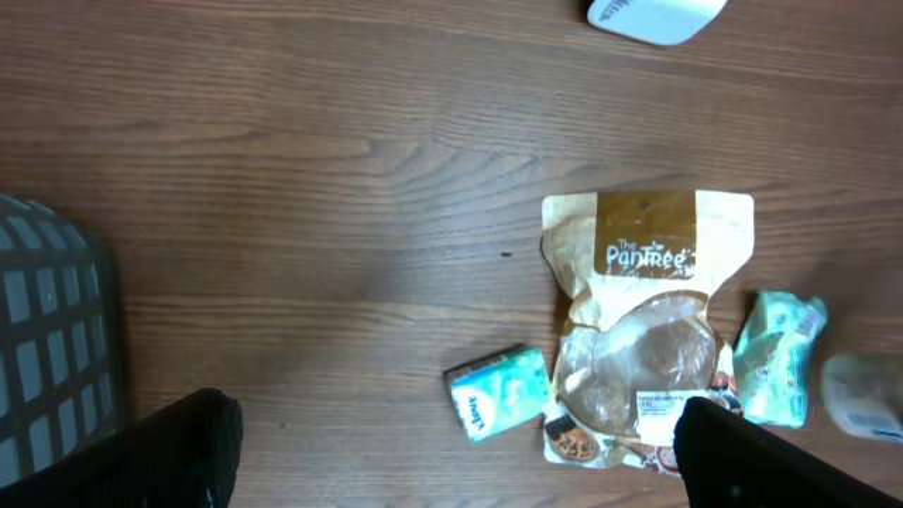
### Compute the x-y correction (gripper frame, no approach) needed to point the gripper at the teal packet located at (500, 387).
3 cm right, then 17 cm down

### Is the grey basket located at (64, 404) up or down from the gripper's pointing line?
Down

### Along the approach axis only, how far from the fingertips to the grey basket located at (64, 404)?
10 cm

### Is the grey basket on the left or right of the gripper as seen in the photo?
Left

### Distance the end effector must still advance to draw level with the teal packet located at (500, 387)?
20 cm

